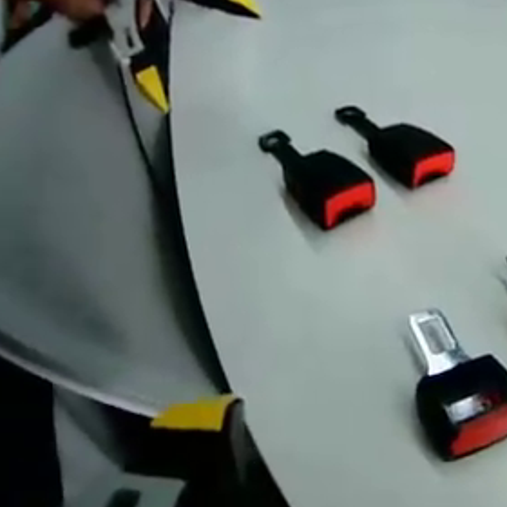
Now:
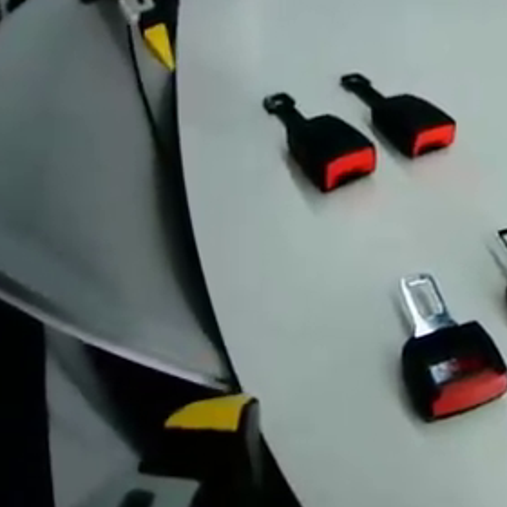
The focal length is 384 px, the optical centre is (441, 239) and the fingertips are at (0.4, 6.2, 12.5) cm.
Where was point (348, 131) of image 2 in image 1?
[346, 165]
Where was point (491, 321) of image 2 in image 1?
[506, 352]
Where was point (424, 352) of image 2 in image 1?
[439, 390]
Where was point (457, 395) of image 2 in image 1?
[475, 432]
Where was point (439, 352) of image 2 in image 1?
[454, 389]
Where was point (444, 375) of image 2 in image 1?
[464, 414]
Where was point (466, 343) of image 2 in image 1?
[481, 377]
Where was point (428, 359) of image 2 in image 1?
[443, 397]
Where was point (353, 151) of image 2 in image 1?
[352, 186]
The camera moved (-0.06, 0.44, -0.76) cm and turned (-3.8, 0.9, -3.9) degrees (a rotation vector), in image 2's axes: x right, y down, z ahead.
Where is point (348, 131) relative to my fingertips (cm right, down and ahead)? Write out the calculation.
Same point in image 1: (346, 165)
Lens distortion: small
Without the rotation = (346, 165) rotated by (3.8, -0.9, 3.9) degrees = (344, 131)
Disparity in x = 344 - 348 = -4 px, too small to triangulate
Estimated depth: about 29.2 cm
Right of the camera: about -7.4 cm
Down from the camera: about -8.7 cm
From the fingertips = (right, down, depth) - fingertips = (-7.4, -8.7, 29.2) - (0.4, 6.2, 12.5) = (-7.8, -14.9, 16.7) cm
Between the fingers? no
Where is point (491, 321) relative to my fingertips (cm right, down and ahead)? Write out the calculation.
Same point in image 1: (506, 352)
Lens distortion: small
Without the rotation = (506, 352) rotated by (3.8, -0.9, 3.9) degrees = (492, 328)
Disparity in y = 328 - 321 = 7 px, too small to triangulate
Estimated depth: about 24.6 cm
Right of the camera: about 3.3 cm
Down from the camera: about 5.4 cm
From the fingertips = (right, down, depth) - fingertips = (3.3, 5.4, 24.6) - (0.4, 6.2, 12.5) = (2.9, -0.8, 12.1) cm
Between the fingers? no
